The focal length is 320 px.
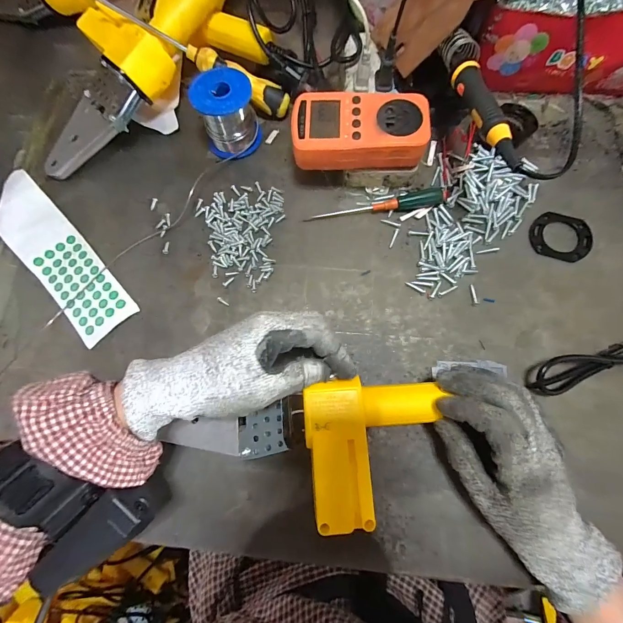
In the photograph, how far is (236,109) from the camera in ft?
1.060

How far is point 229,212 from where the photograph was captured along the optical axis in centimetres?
35.2

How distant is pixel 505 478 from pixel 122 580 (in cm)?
83.2

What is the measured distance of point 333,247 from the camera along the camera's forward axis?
34.3 centimetres

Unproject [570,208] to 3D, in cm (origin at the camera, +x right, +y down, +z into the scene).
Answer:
(27.8, -11.1, 34.4)

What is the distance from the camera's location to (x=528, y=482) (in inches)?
8.29

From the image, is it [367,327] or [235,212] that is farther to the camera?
[235,212]

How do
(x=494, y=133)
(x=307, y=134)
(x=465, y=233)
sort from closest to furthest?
(x=494, y=133)
(x=307, y=134)
(x=465, y=233)

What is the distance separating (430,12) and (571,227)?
259 mm

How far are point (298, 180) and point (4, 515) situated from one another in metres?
0.359

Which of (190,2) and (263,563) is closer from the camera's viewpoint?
(190,2)

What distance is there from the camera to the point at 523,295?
32.1 centimetres

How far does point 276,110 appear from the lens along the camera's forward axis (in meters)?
0.367

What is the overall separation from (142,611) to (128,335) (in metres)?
0.682

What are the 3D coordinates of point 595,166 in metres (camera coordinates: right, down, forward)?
(0.313, -0.160, 0.353)

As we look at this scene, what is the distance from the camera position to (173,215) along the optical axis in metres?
0.360

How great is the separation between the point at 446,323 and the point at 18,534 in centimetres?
35.5

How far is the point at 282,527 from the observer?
0.915ft

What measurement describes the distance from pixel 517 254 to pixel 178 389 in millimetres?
341

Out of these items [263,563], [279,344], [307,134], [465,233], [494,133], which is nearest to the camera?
[279,344]

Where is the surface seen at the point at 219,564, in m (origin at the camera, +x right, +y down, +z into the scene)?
(-0.115, 0.318, 0.403)

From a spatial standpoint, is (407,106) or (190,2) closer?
(407,106)

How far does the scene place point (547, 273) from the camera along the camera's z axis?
0.326 m
